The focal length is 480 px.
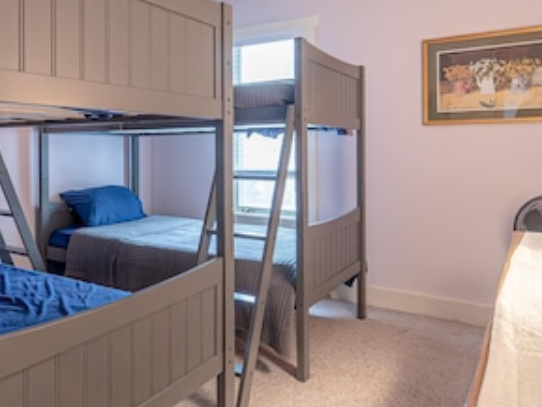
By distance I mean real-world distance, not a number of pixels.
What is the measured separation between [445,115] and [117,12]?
107 inches

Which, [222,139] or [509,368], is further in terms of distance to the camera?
[222,139]

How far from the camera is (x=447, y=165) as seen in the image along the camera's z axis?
3.51 metres

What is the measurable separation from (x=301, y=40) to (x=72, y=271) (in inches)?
85.7

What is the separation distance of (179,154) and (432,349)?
8.52 feet

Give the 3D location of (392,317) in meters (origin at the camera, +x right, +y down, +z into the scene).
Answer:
(0.77, 0.75, 3.57)

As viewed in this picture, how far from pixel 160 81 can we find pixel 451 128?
8.31 feet

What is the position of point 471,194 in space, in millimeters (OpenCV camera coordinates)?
(1258, -90, 3471)

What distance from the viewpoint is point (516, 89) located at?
331 cm

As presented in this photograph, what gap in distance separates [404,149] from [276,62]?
1264 millimetres

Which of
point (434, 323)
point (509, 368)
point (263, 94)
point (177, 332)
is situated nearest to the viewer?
point (509, 368)

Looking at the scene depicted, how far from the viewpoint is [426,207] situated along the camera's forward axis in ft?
11.8

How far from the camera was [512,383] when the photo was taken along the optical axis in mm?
936

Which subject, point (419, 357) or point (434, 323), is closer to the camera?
point (419, 357)

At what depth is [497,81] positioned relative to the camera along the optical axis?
3332 mm

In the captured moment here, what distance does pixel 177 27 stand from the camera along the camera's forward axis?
152 cm

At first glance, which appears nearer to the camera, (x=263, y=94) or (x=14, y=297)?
(x=14, y=297)

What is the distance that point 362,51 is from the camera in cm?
363

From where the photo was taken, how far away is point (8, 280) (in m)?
2.06

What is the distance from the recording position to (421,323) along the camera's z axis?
3.48 meters

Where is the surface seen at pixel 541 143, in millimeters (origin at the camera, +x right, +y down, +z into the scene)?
(1593, -397, 3291)

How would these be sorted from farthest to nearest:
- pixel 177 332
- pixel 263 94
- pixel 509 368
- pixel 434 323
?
pixel 434 323 > pixel 263 94 > pixel 177 332 > pixel 509 368

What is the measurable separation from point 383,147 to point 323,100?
107cm
